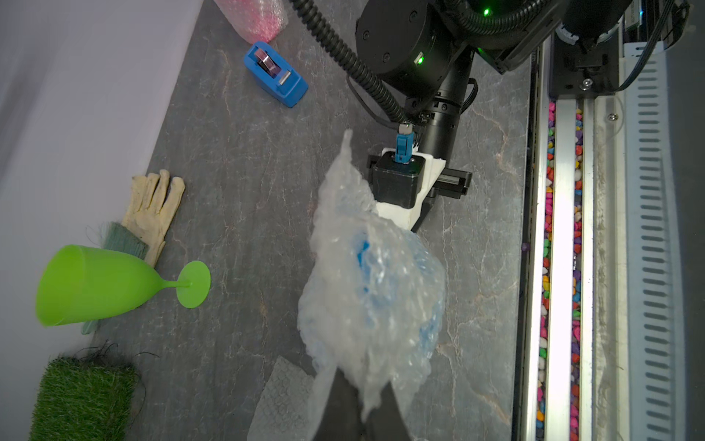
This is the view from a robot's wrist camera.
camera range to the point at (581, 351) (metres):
0.26
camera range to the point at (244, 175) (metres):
0.45
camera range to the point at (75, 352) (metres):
0.48
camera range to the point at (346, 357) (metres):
0.07
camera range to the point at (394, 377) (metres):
0.07
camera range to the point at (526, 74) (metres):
0.34
